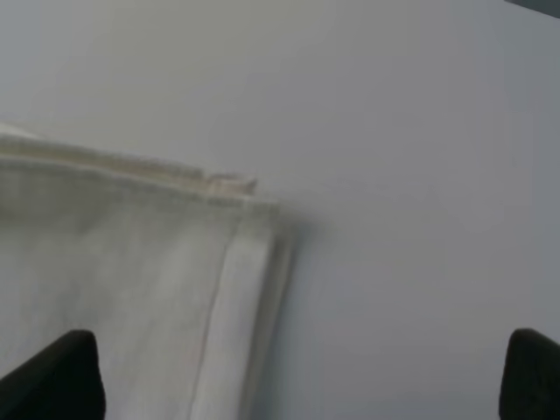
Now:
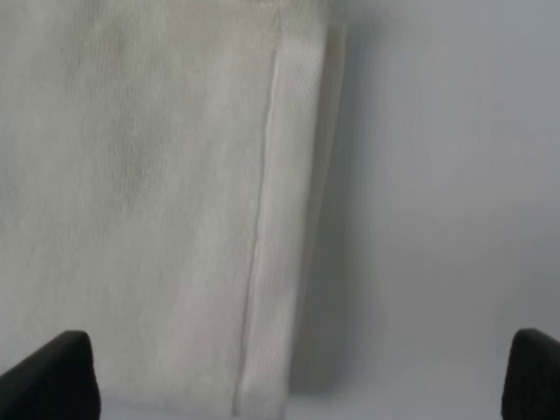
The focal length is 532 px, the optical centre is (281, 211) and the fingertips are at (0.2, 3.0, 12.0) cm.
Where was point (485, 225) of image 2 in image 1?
out of view
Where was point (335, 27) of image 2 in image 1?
[281, 235]
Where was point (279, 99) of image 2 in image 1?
[227, 288]
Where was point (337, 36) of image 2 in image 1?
[283, 242]
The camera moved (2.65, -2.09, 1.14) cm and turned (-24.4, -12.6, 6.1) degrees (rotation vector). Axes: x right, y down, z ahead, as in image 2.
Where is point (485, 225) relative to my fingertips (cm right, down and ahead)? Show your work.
Same point in image 1: out of view, so can't triangulate
Depth by eye ≈ 22.2 cm
Right of the camera = (x - centre x) × depth / focal length = (485 - 281) × 22.2 / 532 = 8.5 cm
Down from the camera = (y - centre y) × depth / focal length = (225 - 211) × 22.2 / 532 = 0.6 cm
Offset = (right, down, depth) - fingertips = (8.5, 0.6, 22.2) - (0.2, 3.0, 12.0) = (8.3, -2.4, 10.2) cm
Would the fingertips close on that exact spot? no
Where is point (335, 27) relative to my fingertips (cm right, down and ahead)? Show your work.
Same point in image 1: (281, 235)
Lens distortion: small
Without the rotation = (281, 235) rotated by (24.4, 12.6, -6.1) degrees = (396, -12)
Disparity in x = 396 - 335 = 61 px
Pixels from centre = 396 - 281 = 115 px
Depth = (focal length × move right - pixels from centre × move ahead) / disparity = (532 × 2.65 - 115 × 1.14) / 61 = (1409.8 - 131.1) / 61 = 1278.7 / 61 = 21.0 cm
Right of the camera = (x - centre x) × depth / focal length = (335 - 281) × 21.0 / 532 = 2.1 cm
Down from the camera = (y - centre y) × depth / focal length = (27 - 211) × 21.0 / 532 = -7.3 cm
Offset = (right, down, depth) - fingertips = (2.1, -7.3, 21.0) - (0.2, 3.0, 12.0) = (1.9, -10.3, 9.0) cm
Would the fingertips close on that exact spot? no
